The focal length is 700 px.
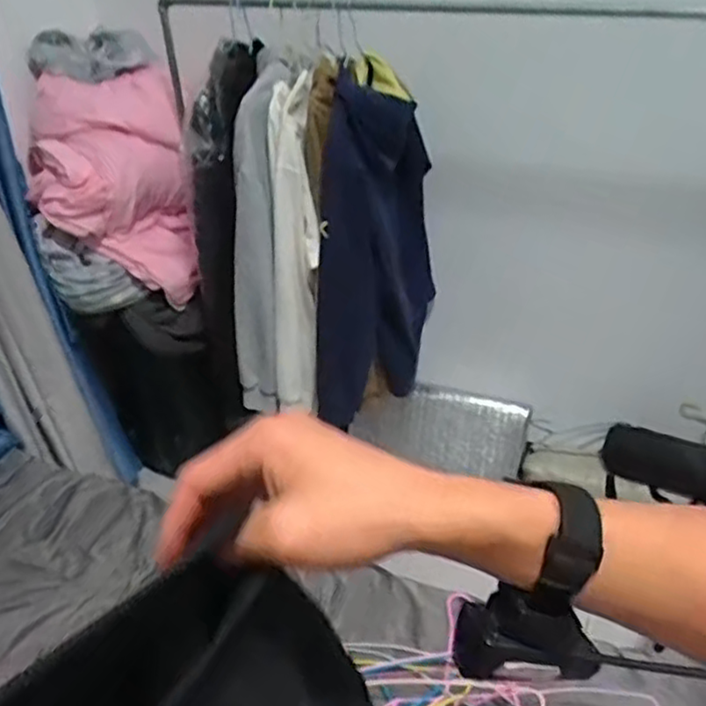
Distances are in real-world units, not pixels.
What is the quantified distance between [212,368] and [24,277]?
51.1 cm

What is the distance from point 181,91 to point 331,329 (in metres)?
0.733

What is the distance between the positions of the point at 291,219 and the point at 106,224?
0.511 meters

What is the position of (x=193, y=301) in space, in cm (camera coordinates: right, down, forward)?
(-40.9, -13.2, 180.1)

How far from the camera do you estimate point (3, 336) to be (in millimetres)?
1701

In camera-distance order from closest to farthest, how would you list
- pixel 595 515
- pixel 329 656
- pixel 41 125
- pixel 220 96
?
pixel 595 515 < pixel 329 656 < pixel 220 96 < pixel 41 125

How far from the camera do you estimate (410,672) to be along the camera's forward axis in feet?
3.654

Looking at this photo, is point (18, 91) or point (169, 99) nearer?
point (169, 99)

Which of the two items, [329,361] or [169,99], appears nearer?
[329,361]

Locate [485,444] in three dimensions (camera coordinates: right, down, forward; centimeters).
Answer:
(39.0, 27.1, 207.3)

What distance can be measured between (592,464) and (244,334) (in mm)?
1088

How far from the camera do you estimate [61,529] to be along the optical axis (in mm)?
1424

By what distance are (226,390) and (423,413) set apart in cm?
57.4

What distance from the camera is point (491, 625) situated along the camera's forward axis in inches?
13.87

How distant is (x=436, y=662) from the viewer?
1.129 m

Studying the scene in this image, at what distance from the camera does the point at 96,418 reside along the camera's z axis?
6.397 ft

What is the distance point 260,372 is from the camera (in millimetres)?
1635

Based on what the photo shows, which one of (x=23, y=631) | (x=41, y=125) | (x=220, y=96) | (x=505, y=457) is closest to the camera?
(x=23, y=631)

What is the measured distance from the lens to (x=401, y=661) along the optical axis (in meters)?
1.145

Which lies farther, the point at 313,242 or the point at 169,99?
the point at 169,99

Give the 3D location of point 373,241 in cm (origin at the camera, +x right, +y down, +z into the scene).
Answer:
(4.4, -23.8, 149.5)

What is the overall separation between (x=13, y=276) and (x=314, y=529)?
5.171 ft

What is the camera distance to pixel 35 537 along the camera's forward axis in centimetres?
145.0
